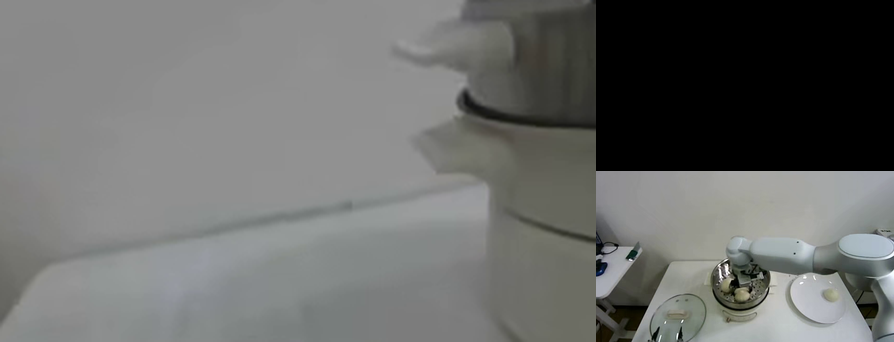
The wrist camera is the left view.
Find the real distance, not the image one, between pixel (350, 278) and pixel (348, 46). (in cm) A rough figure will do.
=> approx. 26 cm
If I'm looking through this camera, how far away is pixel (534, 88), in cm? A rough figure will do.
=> approx. 37 cm
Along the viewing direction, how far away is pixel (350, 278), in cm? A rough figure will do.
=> approx. 58 cm
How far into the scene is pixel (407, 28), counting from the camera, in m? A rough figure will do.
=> approx. 0.73 m
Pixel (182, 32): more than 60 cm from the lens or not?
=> yes
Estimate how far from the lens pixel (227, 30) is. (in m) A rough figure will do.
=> approx. 0.72 m
